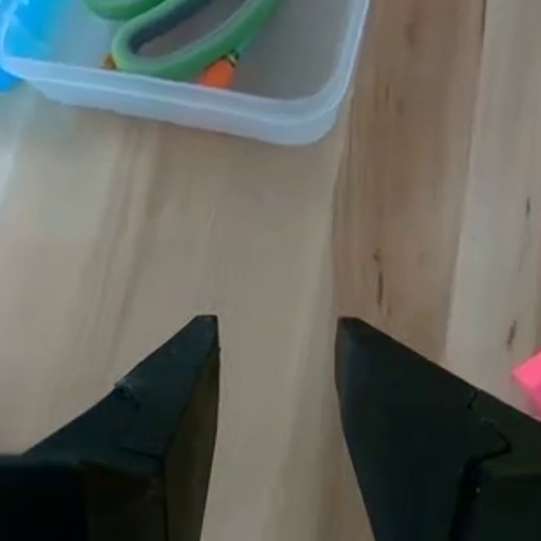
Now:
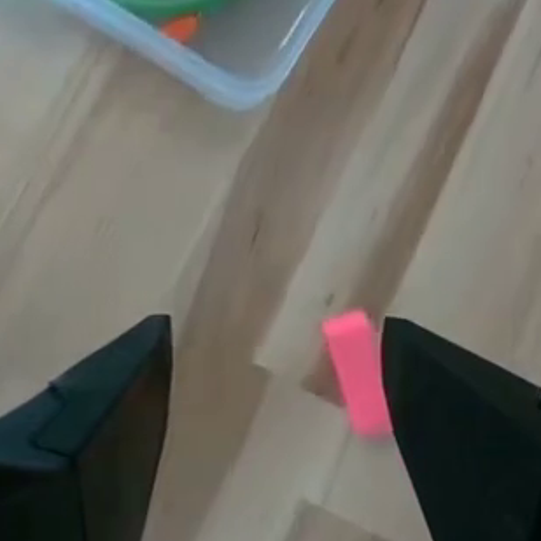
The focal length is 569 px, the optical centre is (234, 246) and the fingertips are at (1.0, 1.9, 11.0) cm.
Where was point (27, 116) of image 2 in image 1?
[81, 233]
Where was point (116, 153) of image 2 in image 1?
[186, 238]
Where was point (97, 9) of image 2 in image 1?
[120, 88]
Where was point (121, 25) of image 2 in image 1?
[151, 94]
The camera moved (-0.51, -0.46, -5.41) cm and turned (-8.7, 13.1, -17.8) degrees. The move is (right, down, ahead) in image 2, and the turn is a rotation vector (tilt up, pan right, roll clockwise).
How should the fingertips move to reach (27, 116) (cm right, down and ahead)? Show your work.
Match in image 1: (81, 233)
Lens distortion: small
Corrected for the turn = (81, 233) rotated by (8.7, -13.1, 17.8) degrees = (-46, 67)
Parallax in x = -46 − 27 = -73 px
Pixels from centre = -46 − 234 = -280 px
Depth = (focal length × move right − pixels from centre × move ahead) / parallax = (569 × (-0.51) − (-280) × (-5.41)) / (-73) = (-290.19 − 1514.8) / (-73) = -1804.99 / (-73) = 24.7 cm
Right of the camera = (x − centre x) × depth / focal length = (27 − 234) × 24.7 / 569 = -9.0 cm
Down from the camera = (y − centre y) × depth / focal length = (116 − 246) × 24.7 / 569 = -5.6 cm
From the fingertips = (right, down, depth) − fingertips = (-9.0, -5.6, 24.7) − (1.0, 1.9, 11.0) = (-10.0, -7.5, 13.7) cm
Would closing now pinch that exact spot? no
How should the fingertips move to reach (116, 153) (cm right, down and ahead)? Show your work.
Match in image 1: (186, 238)
Lens distortion: small
Corrected for the turn = (186, 238) rotated by (8.7, -13.1, 17.8) degrees = (69, 113)
Parallax in x = 69 − 116 = -47 px
Pixels from centre = 69 − 234 = -165 px
Depth = (focal length × move right − pixels from centre × move ahead) / parallax = (569 × (-0.51) − (-165) × (-5.41)) / (-47) = (-290.19 − 892.65) / (-47) = -1182.84 / (-47) = 25.2 cm
Right of the camera = (x − centre x) × depth / focal length = (116 − 234) × 25.2 / 569 = -5.2 cm
Down from the camera = (y − centre y) × depth / focal length = (153 − 246) × 25.2 / 569 = -4.1 cm
From the fingertips = (right, down, depth) − fingertips = (-5.2, -4.1, 25.2) − (1.0, 1.9, 11.0) = (-6.2, -6.0, 14.2) cm
Would closing now pinch that exact spot? no
